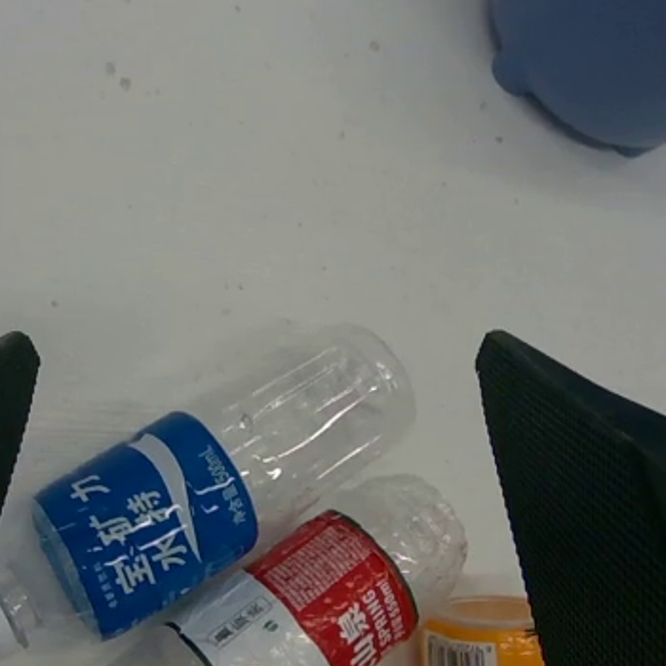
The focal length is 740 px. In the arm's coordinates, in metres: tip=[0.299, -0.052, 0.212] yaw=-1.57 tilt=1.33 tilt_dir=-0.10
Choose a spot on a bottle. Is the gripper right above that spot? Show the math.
Bottle: pixel (168, 509)
Going straight down, the gripper lands at: (99, 497)
Gap right in the picture ~ 0.025 m
Gap up in the picture ~ -0.003 m
Picture right, in the arm's axes = (cos(yaw), sin(yaw)) = (cos(-1.57), sin(-1.57)) = (0.001, -1.000)
Picture up, in the arm's axes = (-sin(yaw), cos(yaw)) = (1.000, 0.001)
Move = gap right * picture right + gap up * picture up = 0.025 * (0.001, -1.000) + (-0.003) * (1.000, 0.001) = (-0.003, -0.025) m
Target = tip + move = (0.299, -0.052) + (-0.003, -0.025) = (0.296, -0.077) m
Distance to move = sqrt((-0.003)**2 + (-0.025)**2) = 0.025 m
Lined up (within 0.02 m)? 0.025 >= 0.02, so no
